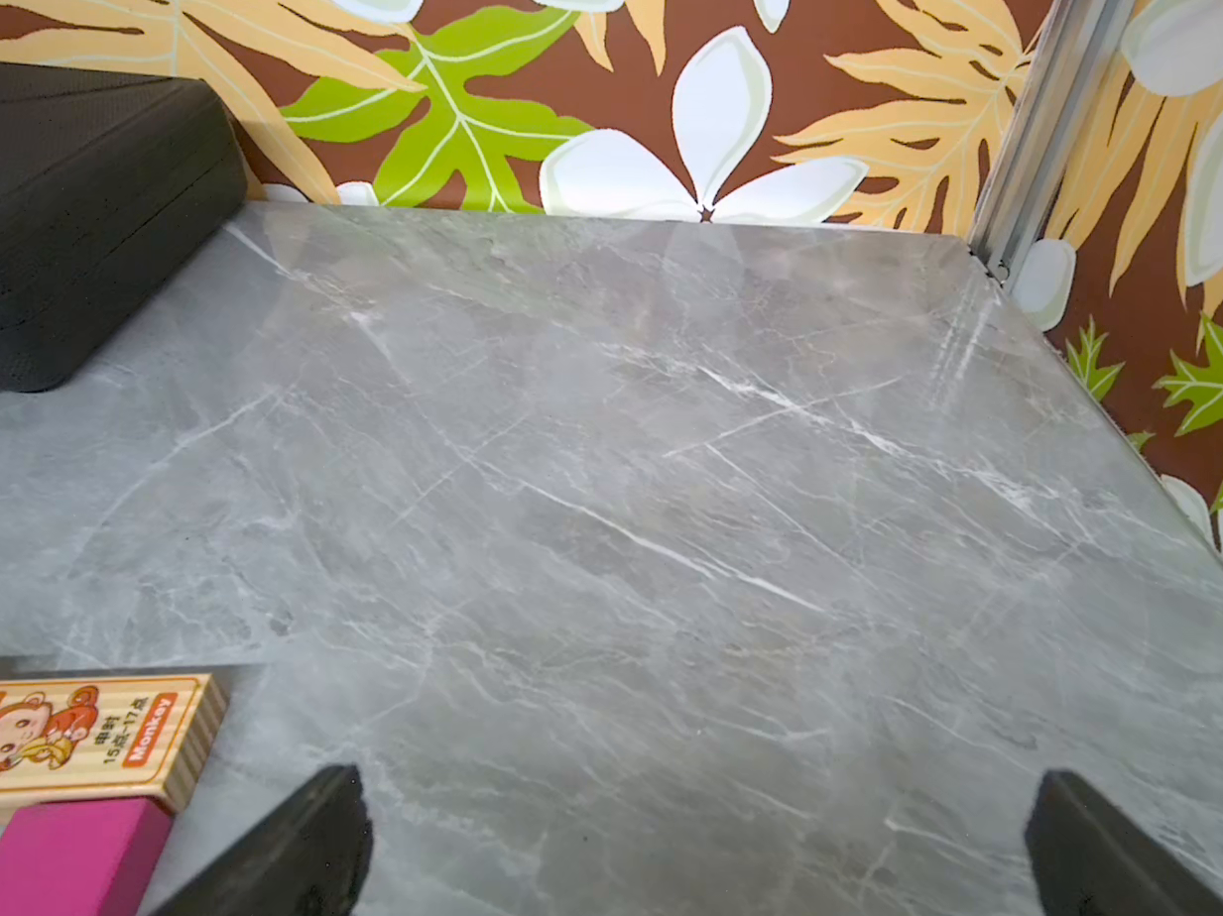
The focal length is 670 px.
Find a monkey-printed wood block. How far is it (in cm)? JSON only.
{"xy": [22, 744], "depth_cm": 16.7}
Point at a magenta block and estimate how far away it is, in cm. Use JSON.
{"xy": [48, 909], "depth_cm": 14.5}
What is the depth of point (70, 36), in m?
0.38
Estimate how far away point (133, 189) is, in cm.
30.0
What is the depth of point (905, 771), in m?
0.20
